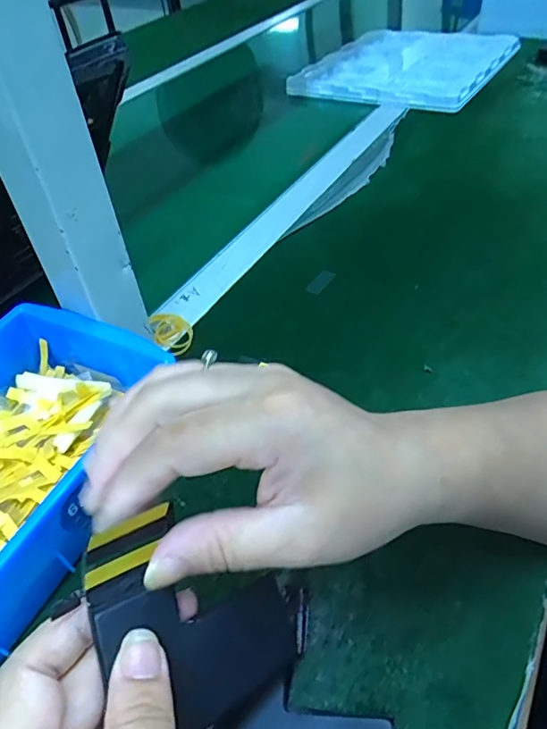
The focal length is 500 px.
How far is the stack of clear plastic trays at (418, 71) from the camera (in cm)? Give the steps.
Edges: (286, 90), (520, 43)
Actual size ≈ 37.5 cm
Apparent size = √((520 - 286)² + (90 - 43)²) = 239 px
Depth = focal length · actual size / apparent size = 500 · 37.5 / 239 = 78.5 cm
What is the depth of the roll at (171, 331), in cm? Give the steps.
Edges: (152, 334), (193, 334)
Actual size ≈ 3.4 cm
Apparent size = 193 - 152 = 41 px
Depth = focal length · actual size / apparent size = 500 · 3.4 / 41 = 41.5 cm
